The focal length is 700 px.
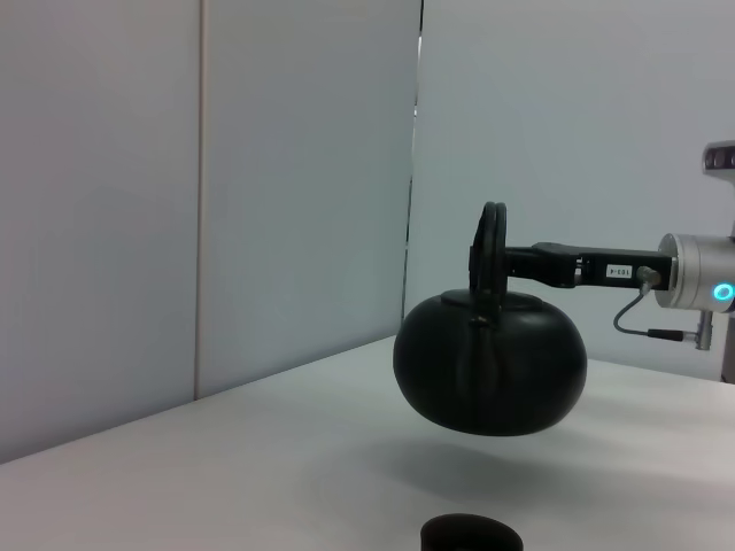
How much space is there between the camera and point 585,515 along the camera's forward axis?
0.449m

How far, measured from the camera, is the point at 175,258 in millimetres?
603

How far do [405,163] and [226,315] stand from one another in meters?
0.395

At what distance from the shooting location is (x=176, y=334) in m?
0.615

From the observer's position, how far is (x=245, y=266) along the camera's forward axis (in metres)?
0.685

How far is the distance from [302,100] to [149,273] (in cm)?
26.3

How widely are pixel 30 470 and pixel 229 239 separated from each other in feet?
0.866

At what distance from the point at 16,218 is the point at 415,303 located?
2.015 ft

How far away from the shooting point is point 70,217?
511mm

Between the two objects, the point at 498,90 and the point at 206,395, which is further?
the point at 498,90

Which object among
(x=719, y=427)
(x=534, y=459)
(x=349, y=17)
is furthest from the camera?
(x=349, y=17)

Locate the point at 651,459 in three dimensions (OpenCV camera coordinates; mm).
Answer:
(227, 141, 549)

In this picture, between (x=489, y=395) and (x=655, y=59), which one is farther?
(x=655, y=59)

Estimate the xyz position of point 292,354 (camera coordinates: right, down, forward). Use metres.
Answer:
(-0.074, 0.084, 0.771)

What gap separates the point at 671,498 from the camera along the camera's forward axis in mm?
480

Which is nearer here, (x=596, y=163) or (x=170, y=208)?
(x=170, y=208)

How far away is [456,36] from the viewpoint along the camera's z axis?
0.929m

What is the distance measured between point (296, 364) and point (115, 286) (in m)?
0.275

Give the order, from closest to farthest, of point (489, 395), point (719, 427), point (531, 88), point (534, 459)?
1. point (489, 395)
2. point (534, 459)
3. point (719, 427)
4. point (531, 88)

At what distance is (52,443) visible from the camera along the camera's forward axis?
0.524m

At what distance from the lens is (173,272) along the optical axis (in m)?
0.605

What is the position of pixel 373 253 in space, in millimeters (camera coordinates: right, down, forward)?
(18, -33, 907)

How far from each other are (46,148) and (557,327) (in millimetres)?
365
